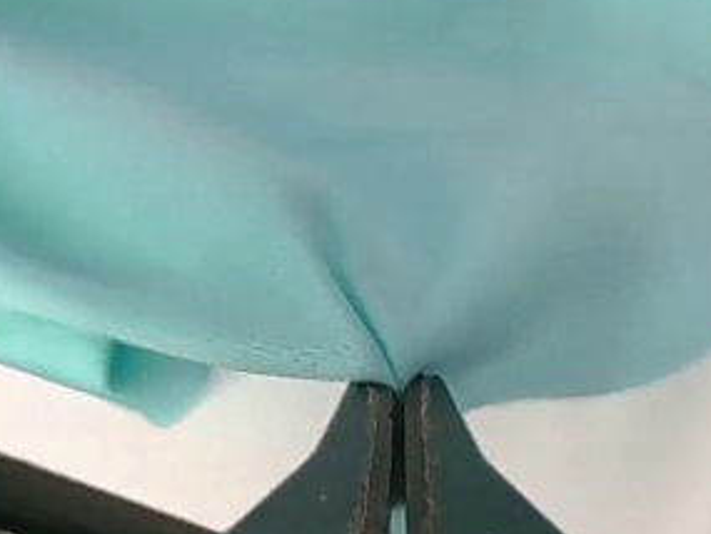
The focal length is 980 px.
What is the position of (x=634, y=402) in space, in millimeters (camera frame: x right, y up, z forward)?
(104, -51, 357)

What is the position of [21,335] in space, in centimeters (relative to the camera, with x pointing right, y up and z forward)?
(-13.4, -2.8, 39.7)

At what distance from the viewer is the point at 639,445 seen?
0.357m

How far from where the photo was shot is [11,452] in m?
0.440

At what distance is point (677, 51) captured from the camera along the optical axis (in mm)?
327

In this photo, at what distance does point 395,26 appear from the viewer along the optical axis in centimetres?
33.1

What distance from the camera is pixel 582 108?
1.045ft

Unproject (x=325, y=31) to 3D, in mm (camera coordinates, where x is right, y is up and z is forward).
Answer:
(-9, 76, 327)

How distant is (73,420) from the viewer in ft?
1.411

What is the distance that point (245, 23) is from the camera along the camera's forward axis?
12.78 inches

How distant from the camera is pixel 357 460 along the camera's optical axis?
112mm

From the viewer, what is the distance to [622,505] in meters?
0.359
